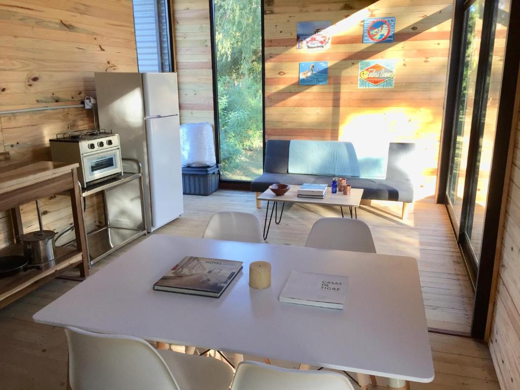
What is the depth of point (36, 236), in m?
3.07
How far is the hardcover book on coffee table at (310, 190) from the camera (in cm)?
385.5
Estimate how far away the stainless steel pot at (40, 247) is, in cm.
304.5
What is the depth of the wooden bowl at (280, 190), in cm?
392.0
